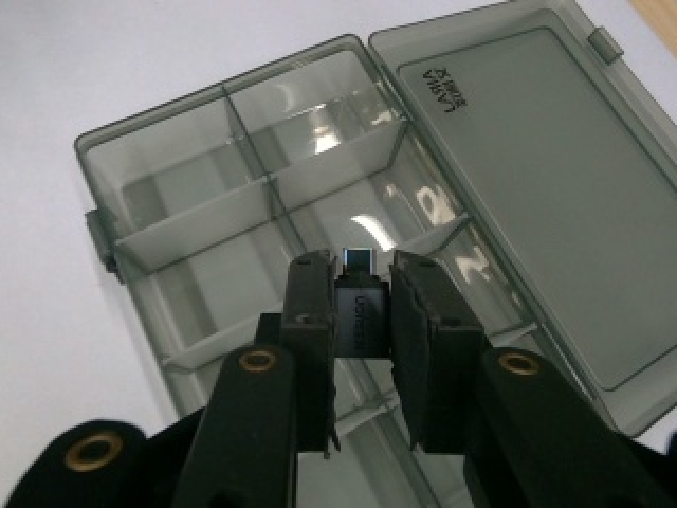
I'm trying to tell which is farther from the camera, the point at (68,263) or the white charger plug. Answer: Not in frame.
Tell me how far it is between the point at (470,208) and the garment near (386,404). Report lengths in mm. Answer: Not in view.
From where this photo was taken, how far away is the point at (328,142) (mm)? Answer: Around 233 mm.
